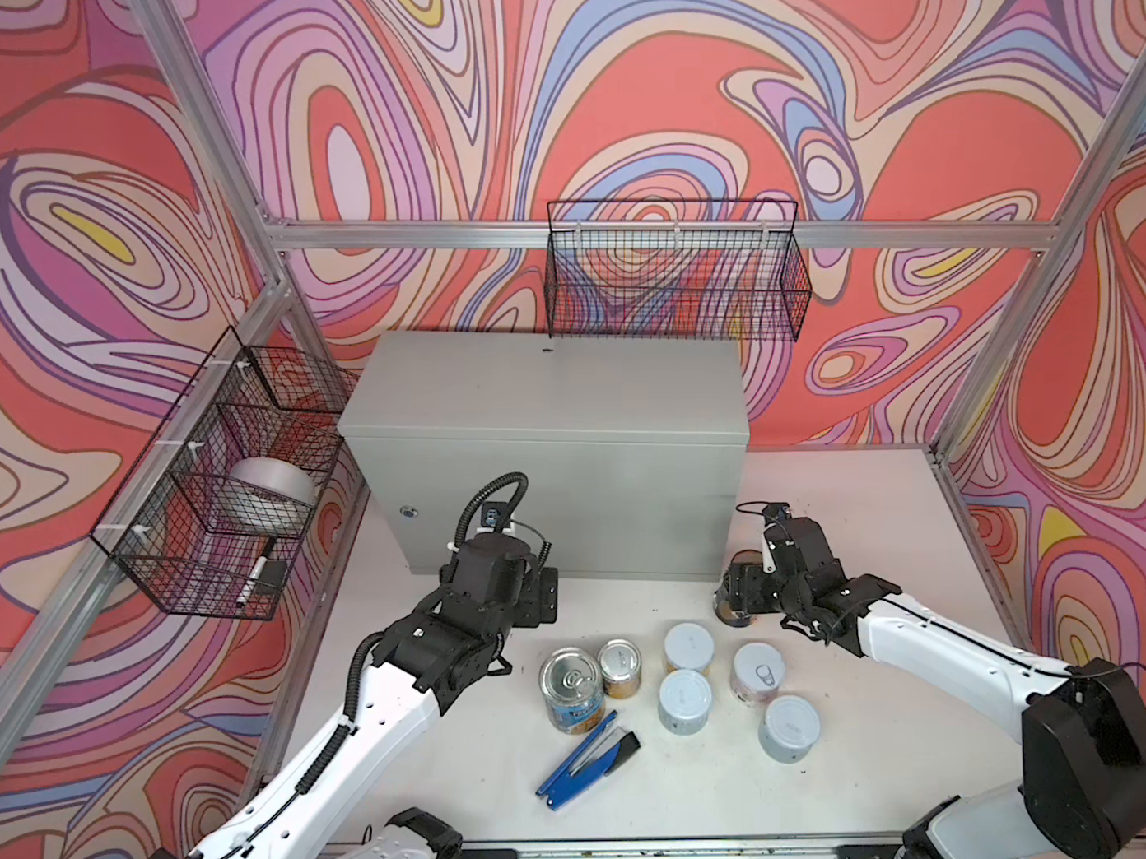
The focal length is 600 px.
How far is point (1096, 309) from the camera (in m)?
0.874
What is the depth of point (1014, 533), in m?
1.060
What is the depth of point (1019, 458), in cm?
104.6
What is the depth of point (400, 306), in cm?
103.2
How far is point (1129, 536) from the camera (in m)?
0.809
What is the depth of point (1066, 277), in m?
0.947
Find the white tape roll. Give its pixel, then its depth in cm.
(259, 492), 70.4 cm
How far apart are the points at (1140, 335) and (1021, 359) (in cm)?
26.0
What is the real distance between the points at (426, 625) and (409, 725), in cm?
8.7
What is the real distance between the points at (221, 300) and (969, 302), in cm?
117.9
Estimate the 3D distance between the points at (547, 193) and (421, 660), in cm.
71.9
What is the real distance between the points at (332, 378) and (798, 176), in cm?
84.4
